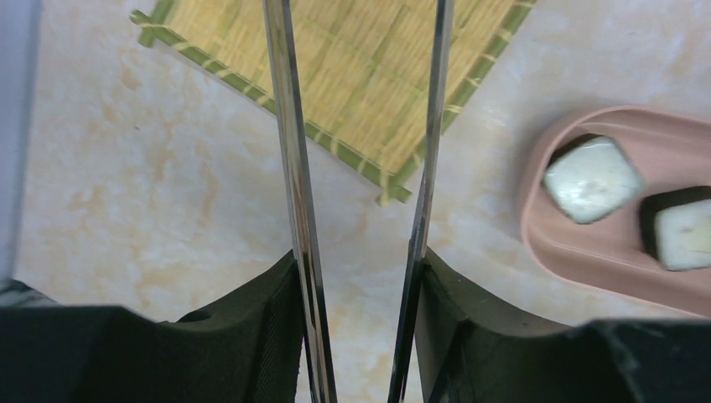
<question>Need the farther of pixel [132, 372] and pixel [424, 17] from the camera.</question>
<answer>pixel [424, 17]</answer>
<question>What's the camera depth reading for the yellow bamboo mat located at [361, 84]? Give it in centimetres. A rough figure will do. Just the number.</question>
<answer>24</answer>
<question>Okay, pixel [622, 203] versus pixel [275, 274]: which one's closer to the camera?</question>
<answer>pixel [275, 274]</answer>
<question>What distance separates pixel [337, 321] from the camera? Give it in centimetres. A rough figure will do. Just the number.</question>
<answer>30</answer>
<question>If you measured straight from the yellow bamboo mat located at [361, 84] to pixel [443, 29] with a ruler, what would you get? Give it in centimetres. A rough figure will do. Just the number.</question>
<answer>6</answer>
